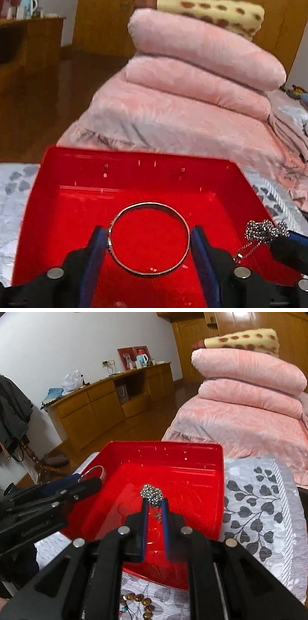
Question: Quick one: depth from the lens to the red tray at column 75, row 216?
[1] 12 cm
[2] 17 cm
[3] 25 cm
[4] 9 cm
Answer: 3

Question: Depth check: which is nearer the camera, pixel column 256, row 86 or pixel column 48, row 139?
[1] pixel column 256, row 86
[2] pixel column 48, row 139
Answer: 1

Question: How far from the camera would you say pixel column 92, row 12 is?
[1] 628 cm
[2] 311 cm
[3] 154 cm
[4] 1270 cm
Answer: 2

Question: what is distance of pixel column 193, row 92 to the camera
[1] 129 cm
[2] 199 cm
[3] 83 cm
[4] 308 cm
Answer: 3

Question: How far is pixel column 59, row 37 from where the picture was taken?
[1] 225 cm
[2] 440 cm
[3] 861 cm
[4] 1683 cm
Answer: 1

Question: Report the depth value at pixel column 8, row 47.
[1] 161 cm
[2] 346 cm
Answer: 1

